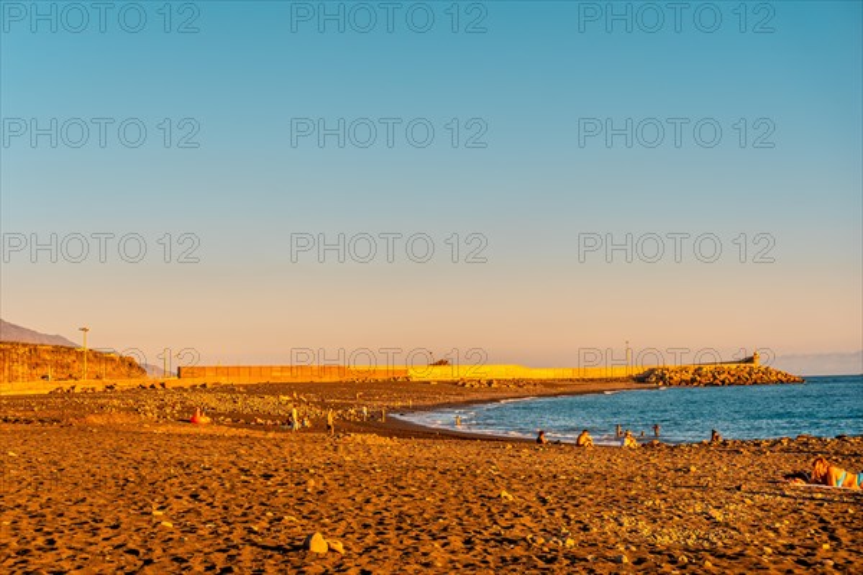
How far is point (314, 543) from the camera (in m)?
11.195
